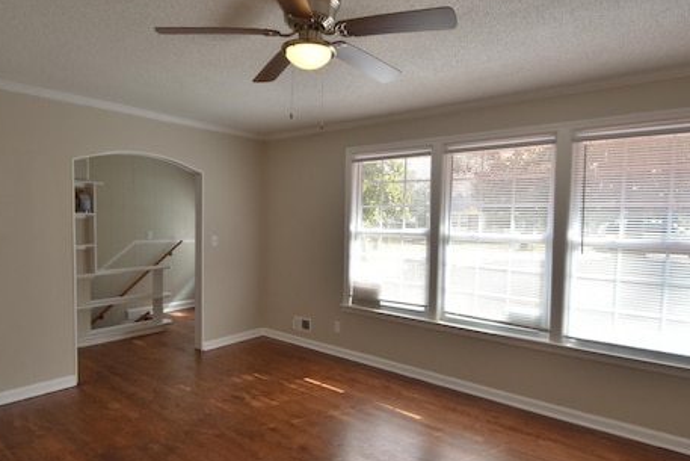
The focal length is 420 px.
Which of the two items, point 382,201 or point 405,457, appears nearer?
point 405,457

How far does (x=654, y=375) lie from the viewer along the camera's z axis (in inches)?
116

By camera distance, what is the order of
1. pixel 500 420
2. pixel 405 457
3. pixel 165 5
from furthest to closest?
pixel 500 420, pixel 405 457, pixel 165 5

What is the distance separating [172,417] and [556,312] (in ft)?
10.2

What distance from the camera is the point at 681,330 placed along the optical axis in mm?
2882

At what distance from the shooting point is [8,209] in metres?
3.41

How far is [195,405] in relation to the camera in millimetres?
3431

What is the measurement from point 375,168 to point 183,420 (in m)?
2.97

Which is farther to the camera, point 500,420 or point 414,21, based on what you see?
point 500,420

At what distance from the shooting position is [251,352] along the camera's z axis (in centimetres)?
484

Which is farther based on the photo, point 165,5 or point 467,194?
point 467,194

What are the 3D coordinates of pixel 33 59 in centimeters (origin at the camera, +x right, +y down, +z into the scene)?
(-213, -116, 286)

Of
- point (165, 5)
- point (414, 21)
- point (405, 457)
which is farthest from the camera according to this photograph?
point (405, 457)

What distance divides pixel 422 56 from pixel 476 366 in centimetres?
263

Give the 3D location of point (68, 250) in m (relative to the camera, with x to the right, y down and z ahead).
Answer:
(-2.52, 0.18, 3.79)

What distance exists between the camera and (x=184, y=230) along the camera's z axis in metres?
7.40

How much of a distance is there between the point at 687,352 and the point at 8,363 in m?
5.15

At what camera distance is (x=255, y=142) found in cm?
545

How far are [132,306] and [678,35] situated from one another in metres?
7.21

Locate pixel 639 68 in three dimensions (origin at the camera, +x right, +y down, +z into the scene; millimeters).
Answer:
(1989, -1092, 2888)

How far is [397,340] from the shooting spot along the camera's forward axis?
14.1 ft

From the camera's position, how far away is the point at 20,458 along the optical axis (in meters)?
2.62

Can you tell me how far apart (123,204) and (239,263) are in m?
2.61
